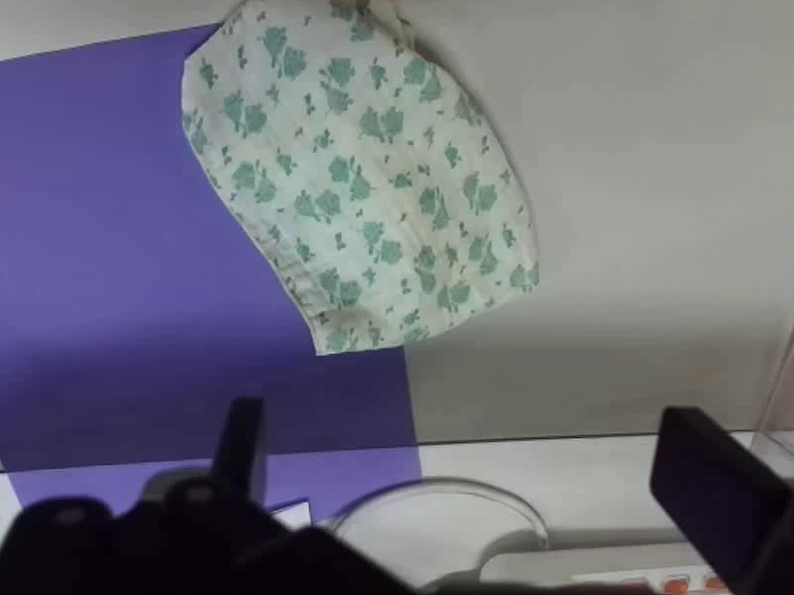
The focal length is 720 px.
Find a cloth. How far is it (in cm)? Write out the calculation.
Pixel: (340, 133)
Edges: (248, 233), (467, 95)
Size in the image = sqrt((467 - 248)^2 + (233 - 95)^2) = 259 px
Real size: about 14.4 cm
Distance from the camera = focal length * real size / size in the image = 720 * 14.4 / 259 = 40.0 cm
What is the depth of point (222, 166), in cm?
39.6
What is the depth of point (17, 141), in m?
0.37
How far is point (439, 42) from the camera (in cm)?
41.1
